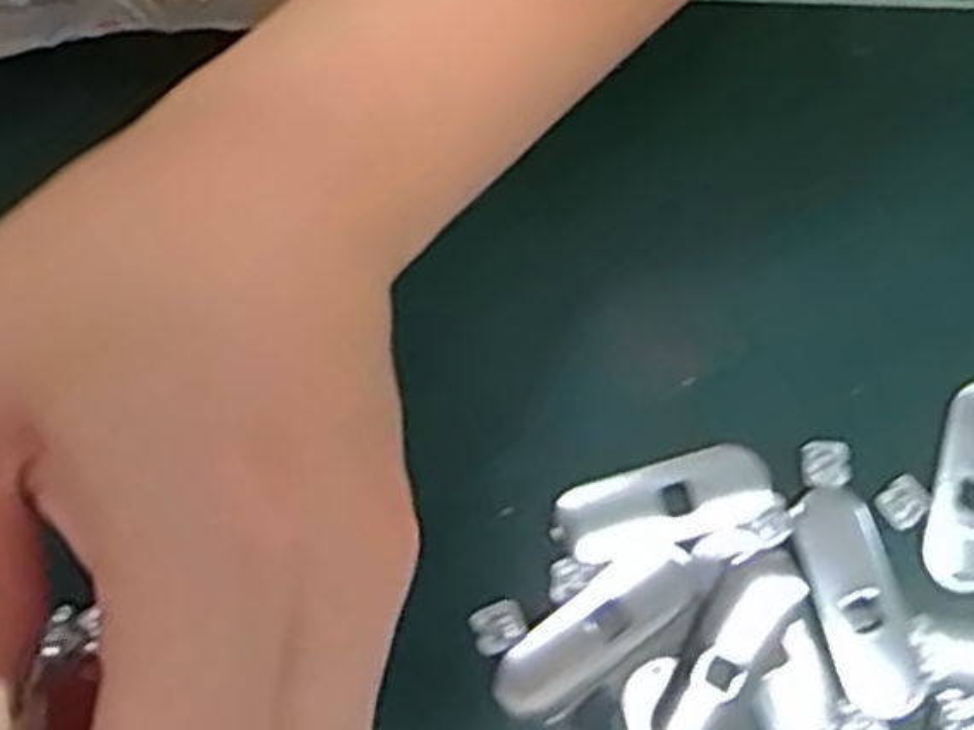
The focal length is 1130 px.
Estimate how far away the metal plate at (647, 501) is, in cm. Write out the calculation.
Edge pixels: (553, 537), (769, 474)
Real span ≈ 5.3 cm
Span in pixels = √((769 − 553)² + (537 − 474)²) = 225 px
Distance from the camera = focal length × real span ÷ span in pixels = 1130 × 5.3 ÷ 225 = 26.6 cm
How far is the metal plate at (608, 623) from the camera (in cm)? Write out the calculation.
Edge pixels: (504, 712), (686, 555)
Real span ≈ 5.5 cm
Span in pixels = √((686 − 504)² + (712 − 555)²) = 240 px
Distance from the camera = focal length × real span ÷ span in pixels = 1130 × 5.5 ÷ 240 = 25.9 cm
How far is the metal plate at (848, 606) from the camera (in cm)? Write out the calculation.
Edge pixels: (818, 488), (895, 721)
Real span ≈ 5.7 cm
Span in pixels = √((895 − 818)² + (721 − 488)²) = 245 px
Distance from the camera = focal length × real span ÷ span in pixels = 1130 × 5.7 ÷ 245 = 26.3 cm
